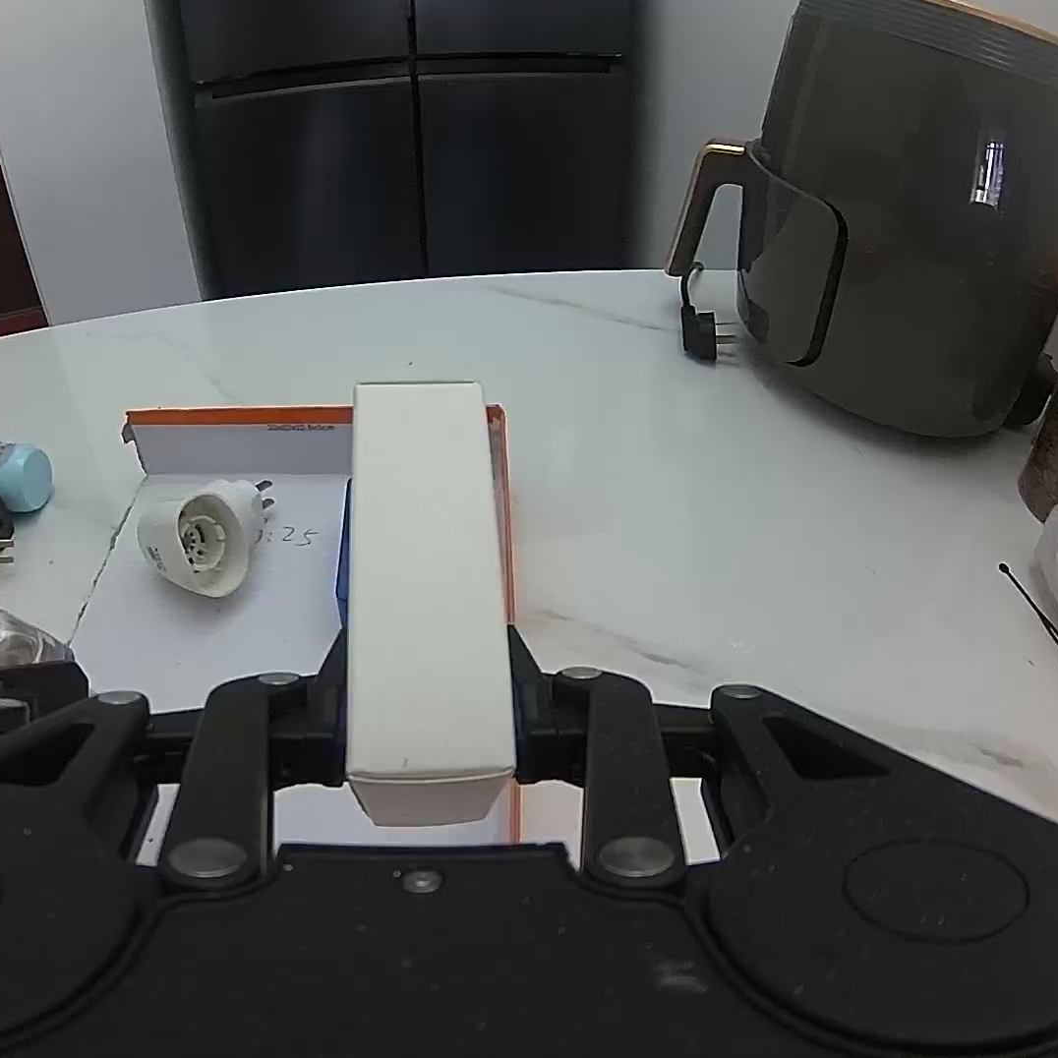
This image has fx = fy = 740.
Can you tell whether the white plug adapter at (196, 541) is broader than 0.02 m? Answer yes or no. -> yes
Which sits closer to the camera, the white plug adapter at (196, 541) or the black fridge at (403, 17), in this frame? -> the white plug adapter
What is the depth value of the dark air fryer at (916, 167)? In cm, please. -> approx. 33.2 cm
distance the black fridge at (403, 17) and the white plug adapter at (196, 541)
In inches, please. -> approx. 45.1 in
